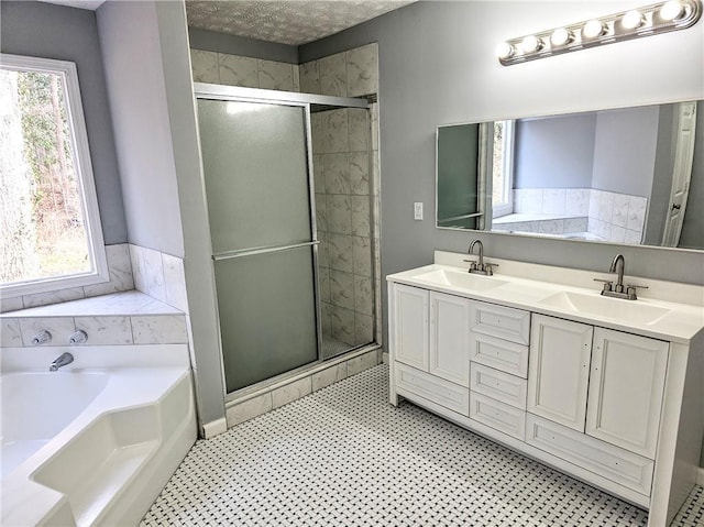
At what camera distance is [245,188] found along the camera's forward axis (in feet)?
8.41

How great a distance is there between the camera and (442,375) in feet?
7.98

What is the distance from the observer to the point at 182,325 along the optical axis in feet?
7.87

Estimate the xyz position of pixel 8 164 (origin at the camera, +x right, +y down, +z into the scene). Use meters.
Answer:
(-1.96, -0.56, 2.54)

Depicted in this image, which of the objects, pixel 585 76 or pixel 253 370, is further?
pixel 253 370

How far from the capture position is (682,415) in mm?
1636

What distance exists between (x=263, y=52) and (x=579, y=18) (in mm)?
2161

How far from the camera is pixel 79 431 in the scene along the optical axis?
183 cm

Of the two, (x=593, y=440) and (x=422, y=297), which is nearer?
(x=593, y=440)

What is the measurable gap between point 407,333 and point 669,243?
1328 mm

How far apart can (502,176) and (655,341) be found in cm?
116

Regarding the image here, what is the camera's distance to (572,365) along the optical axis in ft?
6.15

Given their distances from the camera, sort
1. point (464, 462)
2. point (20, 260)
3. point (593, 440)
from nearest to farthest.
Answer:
point (593, 440) → point (464, 462) → point (20, 260)

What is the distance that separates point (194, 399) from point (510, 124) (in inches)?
89.4

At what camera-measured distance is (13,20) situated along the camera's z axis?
2.40m

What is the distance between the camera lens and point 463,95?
99.8 inches

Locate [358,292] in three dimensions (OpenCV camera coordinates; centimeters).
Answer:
(5, 23, 350)

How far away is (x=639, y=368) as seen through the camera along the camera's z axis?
168cm

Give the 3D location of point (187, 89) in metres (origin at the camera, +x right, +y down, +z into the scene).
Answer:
(-0.80, -0.85, 2.17)

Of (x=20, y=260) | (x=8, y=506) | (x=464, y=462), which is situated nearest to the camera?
(x=8, y=506)

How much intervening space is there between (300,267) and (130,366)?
113cm

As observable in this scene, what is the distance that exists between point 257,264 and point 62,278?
4.03ft

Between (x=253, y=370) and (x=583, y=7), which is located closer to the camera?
(x=583, y=7)
